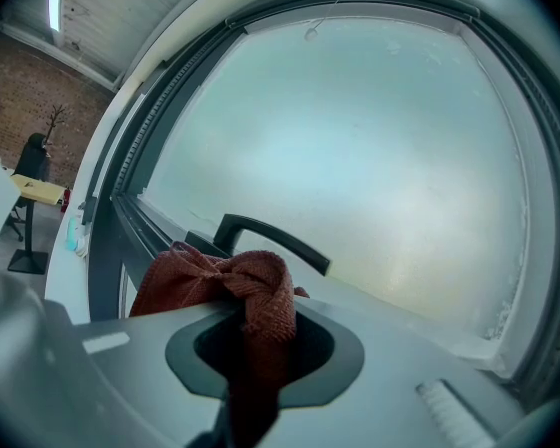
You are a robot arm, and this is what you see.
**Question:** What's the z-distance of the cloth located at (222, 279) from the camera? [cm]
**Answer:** 8.4 centimeters

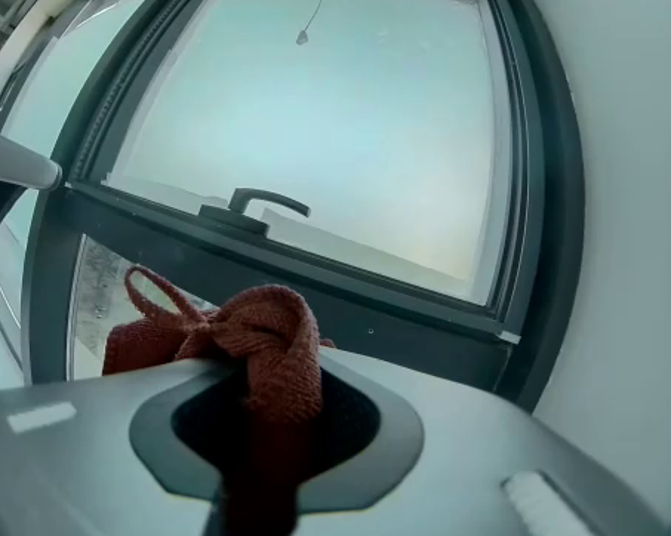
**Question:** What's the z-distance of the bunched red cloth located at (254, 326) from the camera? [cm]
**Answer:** 7.6 centimeters

